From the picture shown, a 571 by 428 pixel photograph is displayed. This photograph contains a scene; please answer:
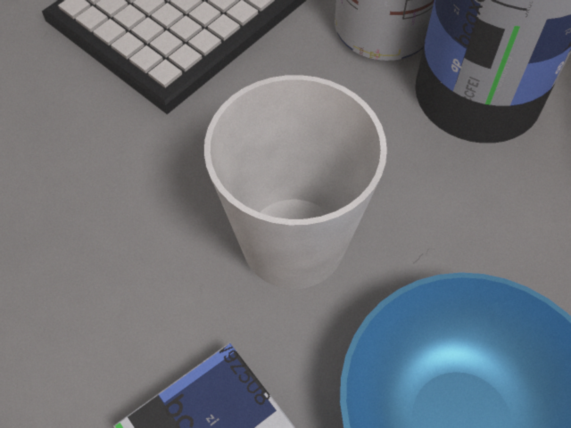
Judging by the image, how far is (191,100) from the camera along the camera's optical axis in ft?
1.638

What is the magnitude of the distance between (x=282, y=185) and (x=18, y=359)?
182mm

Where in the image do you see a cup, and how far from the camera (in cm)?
[294,174], 43.5 cm

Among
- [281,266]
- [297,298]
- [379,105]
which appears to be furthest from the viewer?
[379,105]

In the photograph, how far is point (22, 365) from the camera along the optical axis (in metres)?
0.406

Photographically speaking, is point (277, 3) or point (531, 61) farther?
point (277, 3)

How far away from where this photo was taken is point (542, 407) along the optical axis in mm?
384

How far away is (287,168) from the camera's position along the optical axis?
16.99 inches

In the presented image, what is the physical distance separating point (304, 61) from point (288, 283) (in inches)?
7.06

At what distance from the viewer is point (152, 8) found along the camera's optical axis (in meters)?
0.519

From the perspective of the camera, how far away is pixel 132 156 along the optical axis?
0.476 m

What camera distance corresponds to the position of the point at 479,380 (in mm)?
397

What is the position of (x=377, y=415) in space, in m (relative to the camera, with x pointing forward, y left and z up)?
(0.380, -0.049, -0.106)

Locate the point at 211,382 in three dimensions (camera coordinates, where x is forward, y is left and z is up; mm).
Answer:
(376, 38, -87)

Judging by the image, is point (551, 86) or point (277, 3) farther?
point (277, 3)

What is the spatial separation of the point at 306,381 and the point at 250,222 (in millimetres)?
108

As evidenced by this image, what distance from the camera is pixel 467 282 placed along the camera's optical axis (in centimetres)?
38.5

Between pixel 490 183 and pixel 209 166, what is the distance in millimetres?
205
